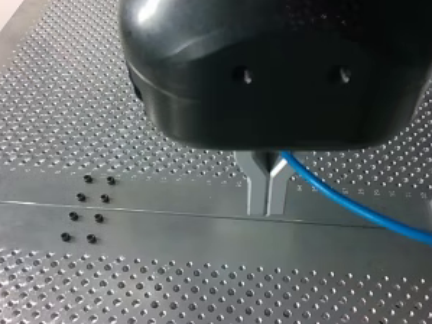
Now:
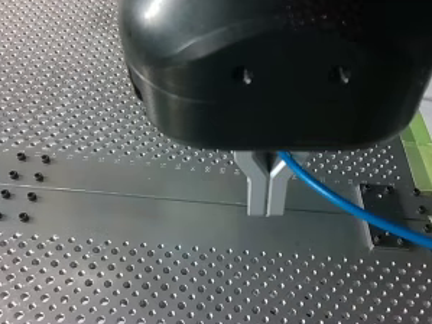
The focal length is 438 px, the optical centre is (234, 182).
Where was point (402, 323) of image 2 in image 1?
out of view
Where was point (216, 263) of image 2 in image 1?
[282, 285]
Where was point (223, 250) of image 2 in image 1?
[289, 271]
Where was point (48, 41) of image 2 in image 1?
[110, 65]
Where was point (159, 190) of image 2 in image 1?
[221, 208]
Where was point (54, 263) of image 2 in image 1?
[121, 285]
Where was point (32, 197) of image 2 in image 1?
[99, 219]
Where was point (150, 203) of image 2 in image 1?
[213, 222]
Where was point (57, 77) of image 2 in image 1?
[119, 100]
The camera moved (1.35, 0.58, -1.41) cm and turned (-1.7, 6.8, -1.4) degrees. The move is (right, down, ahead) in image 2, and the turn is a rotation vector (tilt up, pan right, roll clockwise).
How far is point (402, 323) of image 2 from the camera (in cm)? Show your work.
Match in image 1: out of view, so can't triangulate
Depth ≈ 48.8 cm
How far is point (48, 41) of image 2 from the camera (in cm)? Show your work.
Match in image 1: (110, 65)
Lens distortion: small
With the camera's turn undone = (110, 65) rotated by (1.7, -6.8, 1.4) degrees = (54, 42)
Disparity in x = 54 - 48 = 6 px, too small to triangulate
Depth ≈ 71.8 cm
